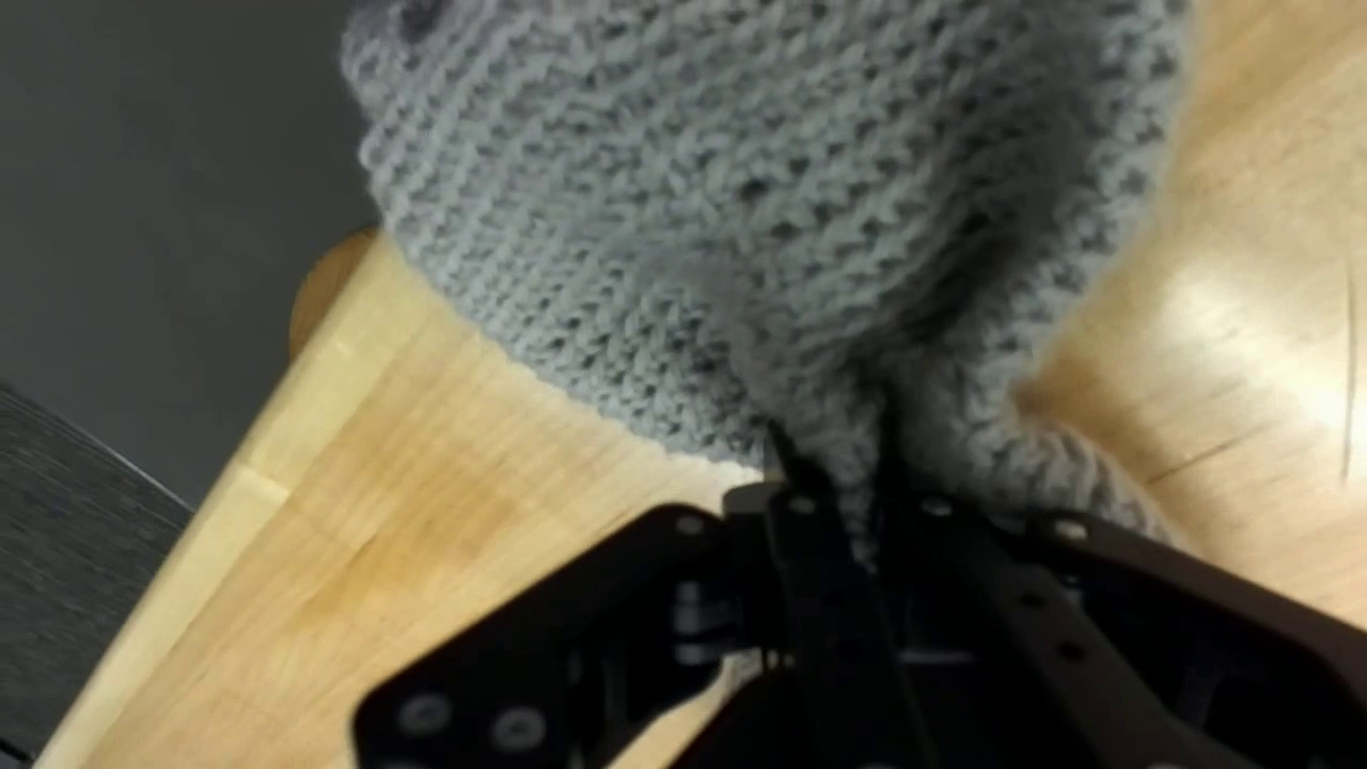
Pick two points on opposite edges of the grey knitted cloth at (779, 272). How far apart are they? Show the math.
Physical size ≈ 12.6 cm
Edges: (423, 272), (1100, 272)
Size in the image = 1100 - 423 = 677 px
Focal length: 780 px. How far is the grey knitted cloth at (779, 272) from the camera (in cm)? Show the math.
Distance = focal length * physical size / size in the image = 780 * 12.6 / 677 = 14.5 cm
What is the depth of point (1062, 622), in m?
0.092
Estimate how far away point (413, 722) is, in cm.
8.1
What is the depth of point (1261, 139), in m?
0.122
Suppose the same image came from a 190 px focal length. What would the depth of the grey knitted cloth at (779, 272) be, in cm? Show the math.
Distance = focal length * physical size / size in the image = 190 * 12.6 / 677 = 3.5 cm
